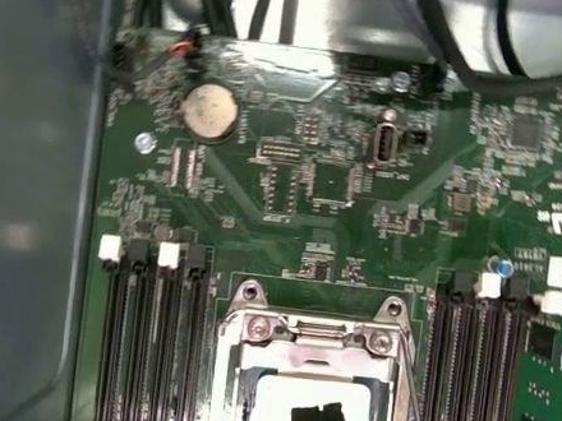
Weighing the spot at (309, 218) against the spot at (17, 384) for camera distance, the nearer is the spot at (17, 384).
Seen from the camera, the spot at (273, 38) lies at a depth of 21.2cm.
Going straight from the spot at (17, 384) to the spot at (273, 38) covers 15.8cm.
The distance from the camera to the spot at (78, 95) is 17.5cm.
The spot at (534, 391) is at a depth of 17.9cm.
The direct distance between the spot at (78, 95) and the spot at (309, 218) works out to 9.3cm.
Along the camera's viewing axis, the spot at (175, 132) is 19.5cm out.
